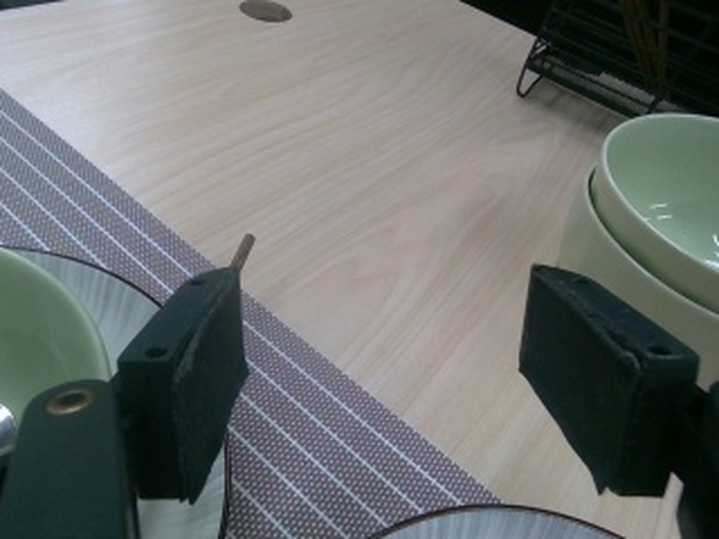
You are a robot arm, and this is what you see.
### What's the straight distance from pixel (x=234, y=214) over to pixel (x=324, y=209)?
Options: 0.209m | 0.104m | 0.026m | 0.052m
0.052m

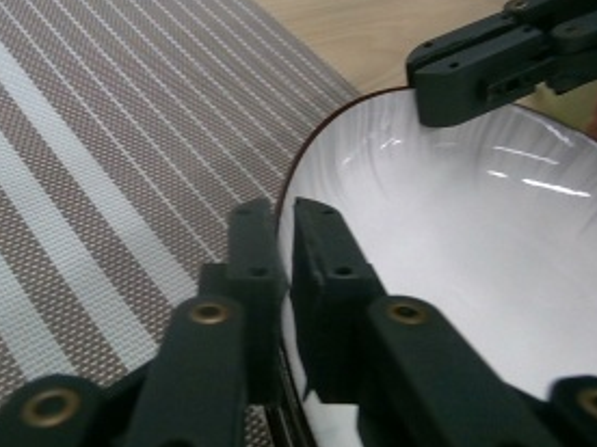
### What's the straight distance from pixel (x=537, y=342) over to pixel (x=70, y=87)?
Options: 0.209m | 0.373m | 0.117m
0.209m

